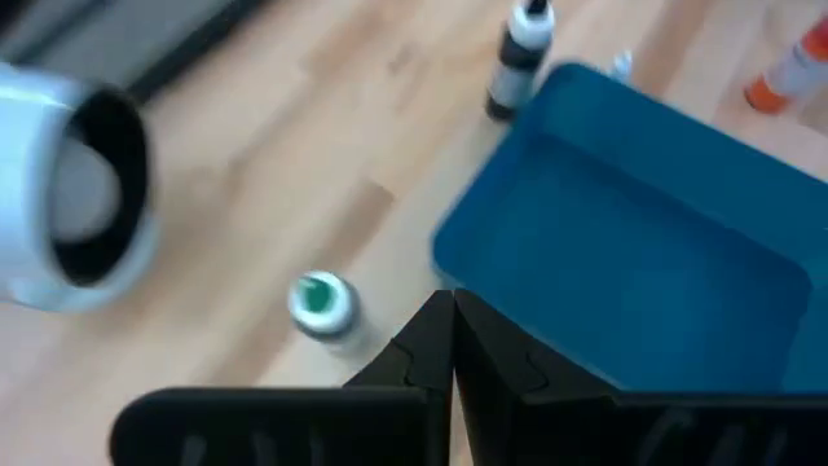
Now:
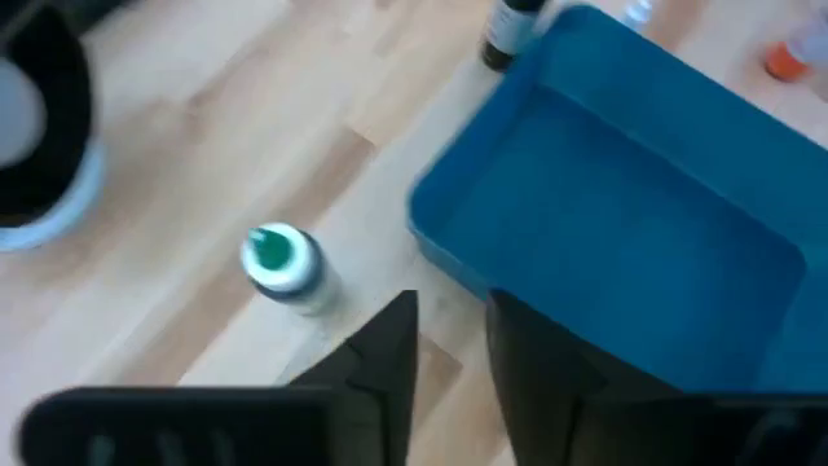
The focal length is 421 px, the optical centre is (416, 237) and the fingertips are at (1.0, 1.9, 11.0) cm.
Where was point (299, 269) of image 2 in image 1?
[339, 311]
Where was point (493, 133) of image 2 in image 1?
[503, 180]
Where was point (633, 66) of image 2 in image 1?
[623, 114]
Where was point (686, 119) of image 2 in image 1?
[678, 157]
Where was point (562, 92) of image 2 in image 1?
[562, 138]
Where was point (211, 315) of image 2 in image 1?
[254, 360]
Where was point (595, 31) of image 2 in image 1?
[586, 85]
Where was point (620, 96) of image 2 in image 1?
[615, 140]
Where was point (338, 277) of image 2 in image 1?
[370, 320]
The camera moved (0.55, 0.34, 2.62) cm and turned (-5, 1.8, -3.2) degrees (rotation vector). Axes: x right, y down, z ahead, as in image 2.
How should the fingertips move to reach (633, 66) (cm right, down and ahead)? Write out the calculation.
Match in image 1: (623, 114)
Lens distortion: small
Corrected for the turn = (623, 114) rotated by (5, -1.8, 3.2) degrees = (620, 87)
Shift in y = 87 − 66 = 21 px
Pixels from centre = 87 − 237 = -150 px
Depth = (focal length × move down − pixels from centre × move ahead) / shift = (421 × 0.34 − (-150) × 2.62) / 21 = (143.14 − (-393)) / 21 = 536.14 / 21 = 25.5 cm
Right of the camera ≈ 13.3 cm
Down from the camera ≈ -10.4 cm
From the fingertips = (right, down, depth) − fingertips = (13.3, -10.4, 25.5) − (1.0, 1.9, 11.0) = (12.3, -12.3, 14.5) cm
If I closed now, would that point be between the fingertips? no
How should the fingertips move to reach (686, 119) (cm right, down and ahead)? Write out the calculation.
Match in image 1: (678, 157)
Lens distortion: small
Corrected for the turn = (678, 157) rotated by (5, -1.8, 3.2) degrees = (670, 135)
Shift in x = 670 − 686 = -16 px
Pixels from centre = 670 − 416 = 254 px
Depth = (focal length × move right − pixels from centre × move ahead) / shift = (421 × 0.55 − 254 × 2.62) / (-16) = (231.55 − 665.48) / (-16) = -433.93 / (-16) = 27.1 cm
Right of the camera ≈ 17.6 cm
Down from the camera ≈ -7.7 cm
From the fingertips = (right, down, depth) − fingertips = (17.6, -7.7, 27.1) − (1.0, 1.9, 11.0) = (16.6, -9.6, 16.1) cm
If I closed now, would that point be between the fingertips? no
